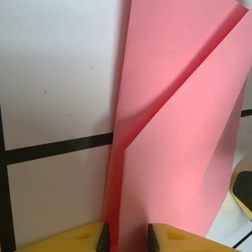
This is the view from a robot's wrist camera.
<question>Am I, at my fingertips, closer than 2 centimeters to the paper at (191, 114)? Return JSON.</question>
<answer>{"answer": false}</answer>
